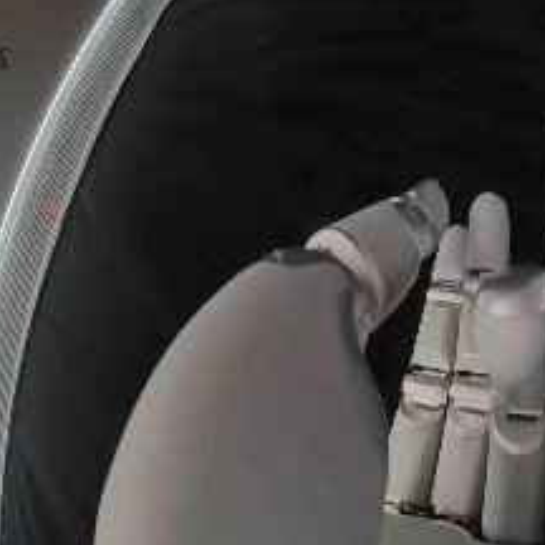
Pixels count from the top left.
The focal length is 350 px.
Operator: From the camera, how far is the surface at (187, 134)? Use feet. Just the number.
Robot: 3.5
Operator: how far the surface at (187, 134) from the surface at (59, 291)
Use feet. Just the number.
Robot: 2.3
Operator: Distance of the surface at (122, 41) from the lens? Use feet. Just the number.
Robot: 4.7
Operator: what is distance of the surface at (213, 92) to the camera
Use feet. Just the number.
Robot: 3.5
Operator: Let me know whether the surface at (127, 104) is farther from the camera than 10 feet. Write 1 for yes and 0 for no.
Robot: 0
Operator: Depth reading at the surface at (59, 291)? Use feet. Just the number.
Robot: 4.0
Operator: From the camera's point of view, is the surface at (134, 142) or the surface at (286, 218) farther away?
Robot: surface at (134, 142)
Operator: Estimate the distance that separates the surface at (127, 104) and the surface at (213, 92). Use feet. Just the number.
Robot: 1.8
